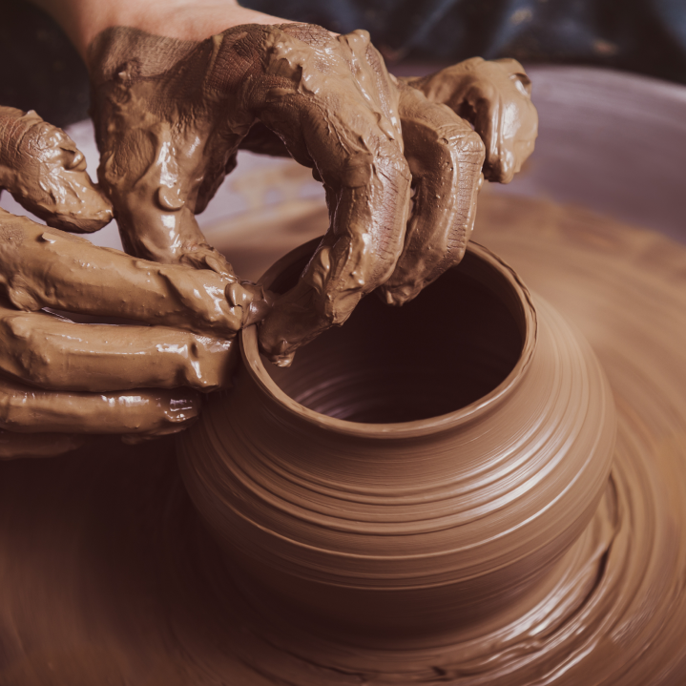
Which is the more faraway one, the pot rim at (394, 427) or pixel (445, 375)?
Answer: pixel (445, 375)
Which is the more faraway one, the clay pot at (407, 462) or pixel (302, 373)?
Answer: pixel (302, 373)
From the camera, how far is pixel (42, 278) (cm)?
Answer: 37.5 centimetres
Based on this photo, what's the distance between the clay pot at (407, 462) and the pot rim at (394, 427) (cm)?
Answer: 1.7 centimetres
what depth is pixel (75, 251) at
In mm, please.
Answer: 374 millimetres
